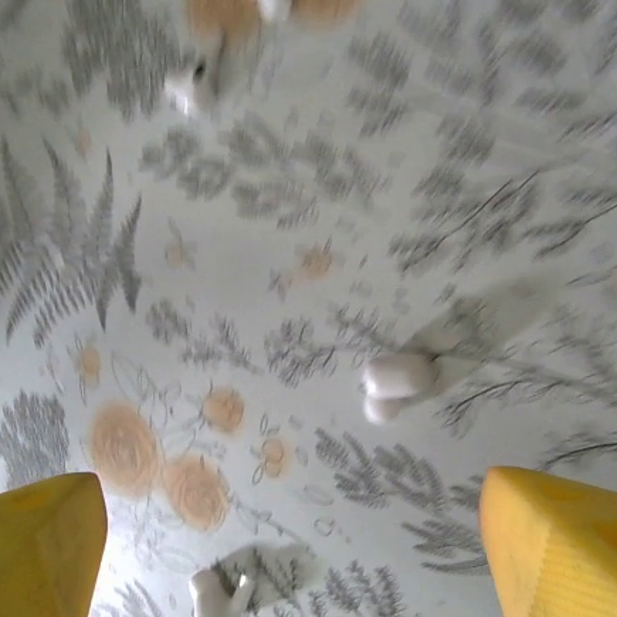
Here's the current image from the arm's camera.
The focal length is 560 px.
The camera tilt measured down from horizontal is 65°.
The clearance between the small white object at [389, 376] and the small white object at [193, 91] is 12 centimeters.
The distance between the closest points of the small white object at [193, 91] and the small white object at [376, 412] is 12 centimeters.
